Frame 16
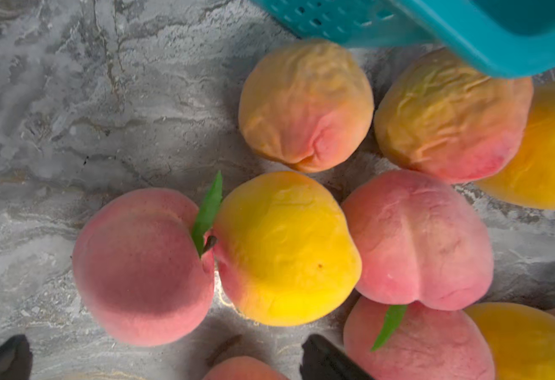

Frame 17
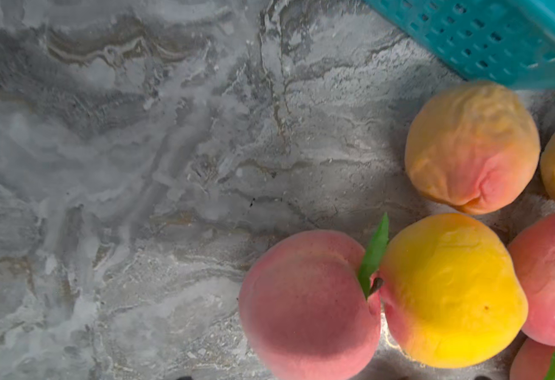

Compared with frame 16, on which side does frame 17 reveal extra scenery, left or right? Left
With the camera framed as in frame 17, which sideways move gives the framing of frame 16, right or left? Right
